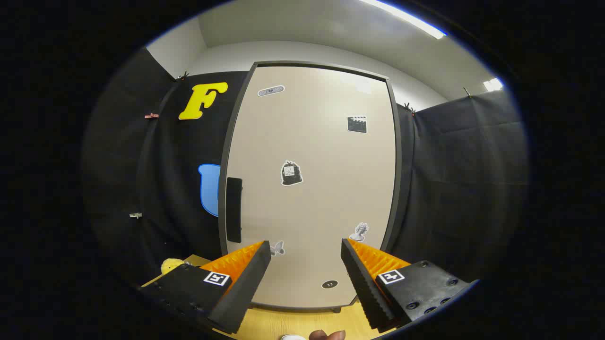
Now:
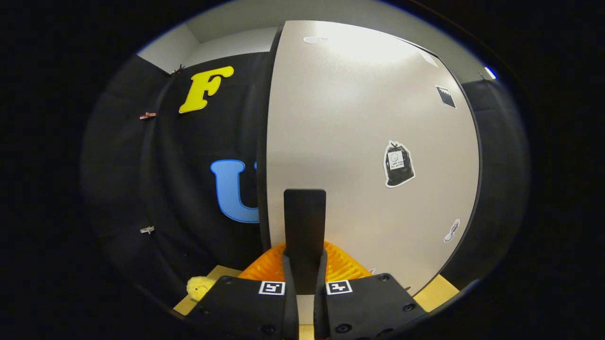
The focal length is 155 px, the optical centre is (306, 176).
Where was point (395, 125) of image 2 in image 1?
[293, 150]
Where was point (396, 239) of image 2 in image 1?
[293, 222]
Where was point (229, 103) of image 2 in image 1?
[220, 115]
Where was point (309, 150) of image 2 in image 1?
[242, 163]
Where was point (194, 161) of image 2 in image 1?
[186, 162]
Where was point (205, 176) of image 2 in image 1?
[193, 175]
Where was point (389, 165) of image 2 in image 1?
[284, 173]
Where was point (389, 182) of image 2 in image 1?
[284, 182]
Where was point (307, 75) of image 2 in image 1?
[250, 120]
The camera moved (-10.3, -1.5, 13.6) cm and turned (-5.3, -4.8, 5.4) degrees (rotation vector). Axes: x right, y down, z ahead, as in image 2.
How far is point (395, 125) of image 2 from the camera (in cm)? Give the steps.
Match in image 1: (293, 150)
Lens distortion: too large to triangulate
Depth ≈ 14.1 cm
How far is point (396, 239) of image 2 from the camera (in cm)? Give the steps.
Match in image 1: (293, 222)
Lens distortion: too large to triangulate
Depth ≈ 15.2 cm
